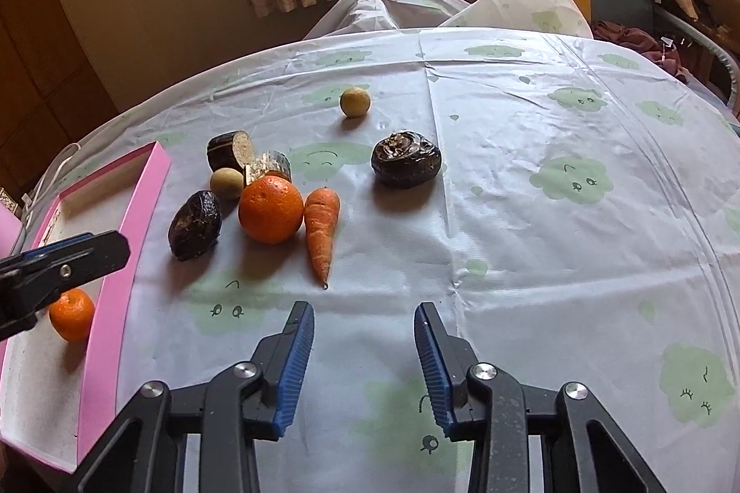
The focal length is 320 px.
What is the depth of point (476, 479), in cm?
4.4
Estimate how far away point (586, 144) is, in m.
0.192
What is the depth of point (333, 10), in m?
0.612
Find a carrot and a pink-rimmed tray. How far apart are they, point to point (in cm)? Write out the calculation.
Carrot: pixel (321, 231), depth: about 17.1 cm
Pink-rimmed tray: pixel (128, 228), depth: about 19.4 cm
Gap across the image: about 15.6 cm
Depth gap = 19.4 - 17.1 = 2.3 cm
Straight-line distance = sqrt(gap across the image^2 + depth gap^2) = sqrt(15.6^2 + 2.3^2) = 15.8 cm
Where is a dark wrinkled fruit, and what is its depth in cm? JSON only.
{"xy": [195, 218], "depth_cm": 18.0}
